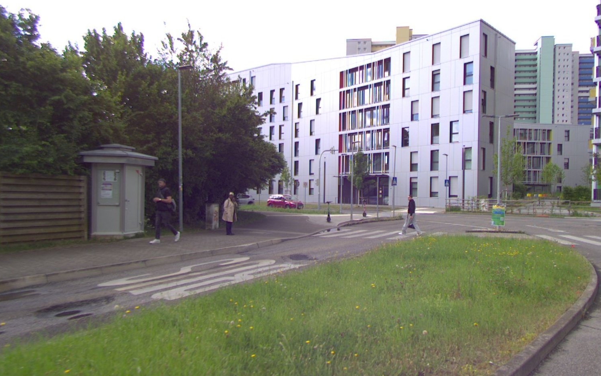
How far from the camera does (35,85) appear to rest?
11.7 meters

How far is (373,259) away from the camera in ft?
26.8

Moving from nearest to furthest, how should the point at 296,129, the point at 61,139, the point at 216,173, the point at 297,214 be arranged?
the point at 61,139 < the point at 216,173 < the point at 297,214 < the point at 296,129

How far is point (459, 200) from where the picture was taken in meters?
34.3

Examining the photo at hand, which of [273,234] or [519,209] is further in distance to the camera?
[519,209]

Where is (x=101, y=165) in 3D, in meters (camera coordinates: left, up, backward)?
(5.83, 0.65, -12.06)

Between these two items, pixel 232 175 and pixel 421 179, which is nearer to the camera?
pixel 232 175

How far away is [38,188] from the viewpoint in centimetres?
1075

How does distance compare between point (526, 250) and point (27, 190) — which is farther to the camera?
point (27, 190)

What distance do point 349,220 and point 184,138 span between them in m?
11.5

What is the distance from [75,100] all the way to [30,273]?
6202 millimetres

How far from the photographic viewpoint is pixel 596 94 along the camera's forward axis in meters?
43.5

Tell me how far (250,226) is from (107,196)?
28.9ft

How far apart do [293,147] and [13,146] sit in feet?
169

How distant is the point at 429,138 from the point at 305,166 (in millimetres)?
20737

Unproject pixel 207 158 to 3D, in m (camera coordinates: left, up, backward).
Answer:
(4.15, 1.27, -18.24)

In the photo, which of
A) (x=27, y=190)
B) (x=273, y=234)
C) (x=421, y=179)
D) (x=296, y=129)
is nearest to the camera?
(x=27, y=190)

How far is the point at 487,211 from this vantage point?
1260 inches

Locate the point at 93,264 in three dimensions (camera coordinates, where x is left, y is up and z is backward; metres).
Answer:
(4.12, -1.49, -8.19)

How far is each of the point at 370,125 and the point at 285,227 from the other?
32574 mm

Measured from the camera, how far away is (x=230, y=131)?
18777 millimetres

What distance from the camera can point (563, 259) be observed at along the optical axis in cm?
808

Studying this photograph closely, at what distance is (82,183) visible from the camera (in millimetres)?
11696
